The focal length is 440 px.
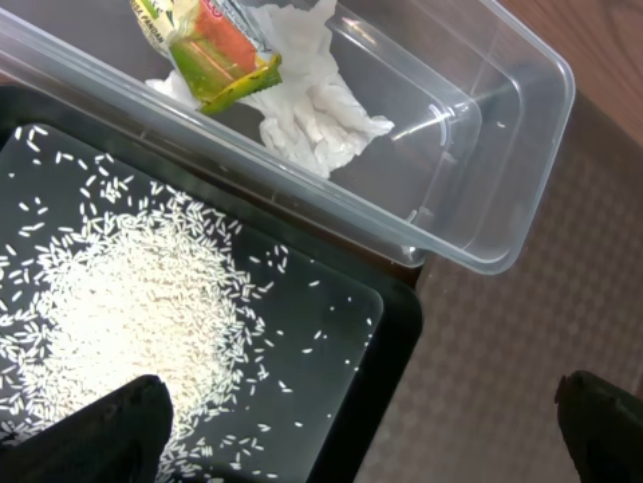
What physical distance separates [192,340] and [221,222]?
2.98 inches

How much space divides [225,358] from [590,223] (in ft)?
1.101

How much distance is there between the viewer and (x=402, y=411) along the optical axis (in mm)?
326

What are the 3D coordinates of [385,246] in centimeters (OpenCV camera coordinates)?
(4.7, 0.3, 31.7)

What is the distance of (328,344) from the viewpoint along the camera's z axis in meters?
0.307

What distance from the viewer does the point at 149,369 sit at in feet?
0.890

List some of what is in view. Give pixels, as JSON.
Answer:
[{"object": "clear rectangular plastic tub", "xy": [492, 121]}]

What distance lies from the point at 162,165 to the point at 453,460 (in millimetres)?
309

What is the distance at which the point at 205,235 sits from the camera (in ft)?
0.914

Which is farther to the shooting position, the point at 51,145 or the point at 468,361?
the point at 468,361

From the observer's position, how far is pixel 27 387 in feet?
0.829

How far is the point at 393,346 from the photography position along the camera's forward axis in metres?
0.321

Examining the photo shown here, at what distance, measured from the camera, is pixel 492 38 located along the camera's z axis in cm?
25.1

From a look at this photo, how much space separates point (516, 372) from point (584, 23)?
1.060 ft

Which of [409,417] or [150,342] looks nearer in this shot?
[150,342]

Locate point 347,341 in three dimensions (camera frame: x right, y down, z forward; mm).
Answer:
(19, 71, 311)

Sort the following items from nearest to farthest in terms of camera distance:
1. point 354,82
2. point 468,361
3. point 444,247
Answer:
point 444,247
point 354,82
point 468,361

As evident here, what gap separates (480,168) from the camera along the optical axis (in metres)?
0.299
